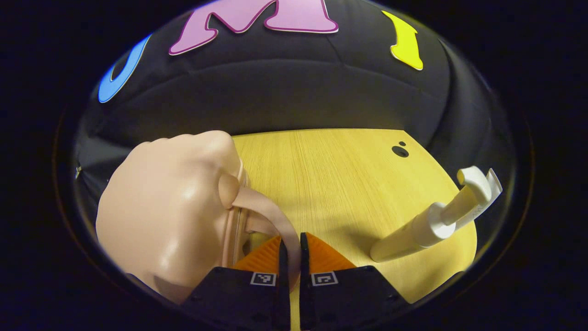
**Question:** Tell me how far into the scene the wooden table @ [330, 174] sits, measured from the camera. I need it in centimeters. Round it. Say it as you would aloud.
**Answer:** twenty-eight centimetres

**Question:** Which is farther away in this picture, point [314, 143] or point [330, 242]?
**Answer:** point [314, 143]

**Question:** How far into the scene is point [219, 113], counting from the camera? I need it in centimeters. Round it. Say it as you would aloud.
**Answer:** thirty-one centimetres

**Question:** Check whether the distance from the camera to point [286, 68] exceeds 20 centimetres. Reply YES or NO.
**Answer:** YES

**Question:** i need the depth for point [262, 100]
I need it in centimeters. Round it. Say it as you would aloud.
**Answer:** thirty-one centimetres

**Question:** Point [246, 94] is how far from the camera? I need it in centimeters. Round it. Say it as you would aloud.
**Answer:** twenty-eight centimetres

